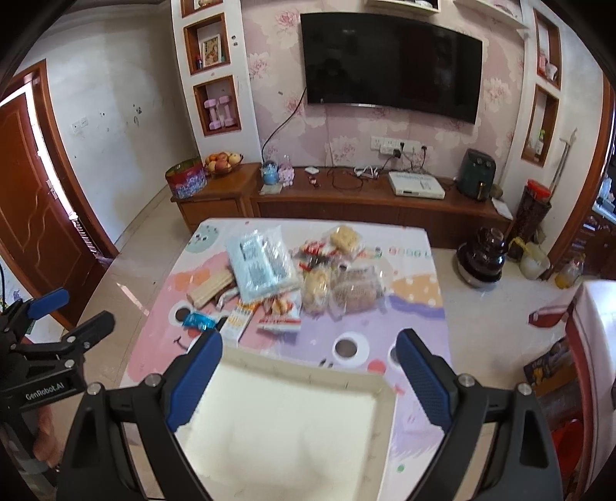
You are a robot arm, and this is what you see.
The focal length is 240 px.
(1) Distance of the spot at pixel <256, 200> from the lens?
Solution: approximately 53.4 in
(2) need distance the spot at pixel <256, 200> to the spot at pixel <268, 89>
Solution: approximately 29.3 in
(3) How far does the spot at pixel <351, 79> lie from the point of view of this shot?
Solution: approximately 40.0 in
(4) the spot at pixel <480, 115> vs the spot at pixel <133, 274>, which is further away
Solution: the spot at pixel <133, 274>
